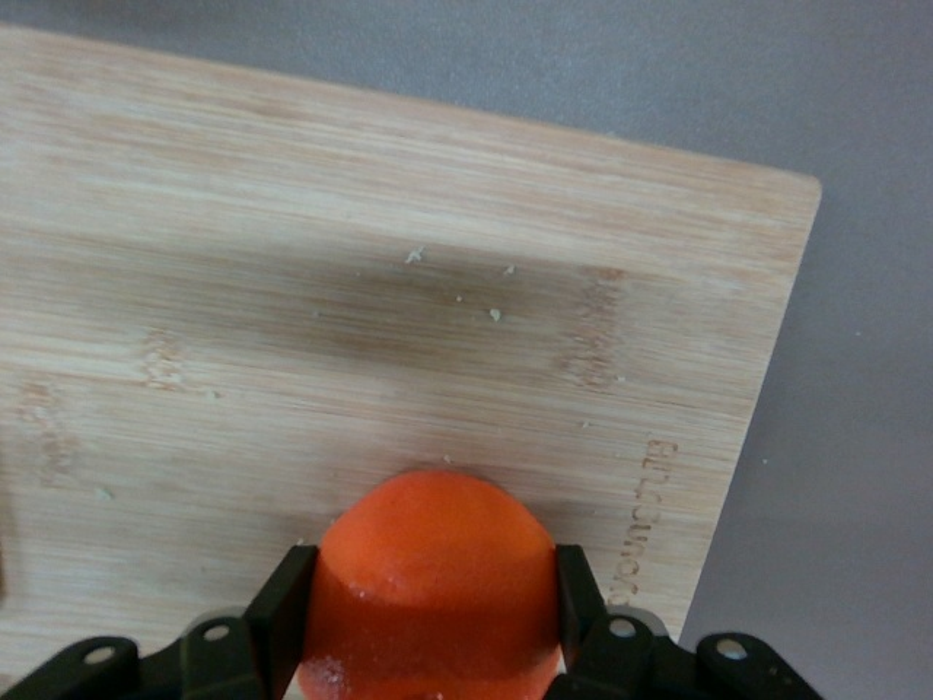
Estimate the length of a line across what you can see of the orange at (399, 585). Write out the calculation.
Physical span ≈ 6.0 cm
Edge pixels: (312, 585), (556, 585)
Span in the image = 556 - 312 = 244 px
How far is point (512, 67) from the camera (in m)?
0.154
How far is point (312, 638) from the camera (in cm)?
13.3
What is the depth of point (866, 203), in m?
0.169
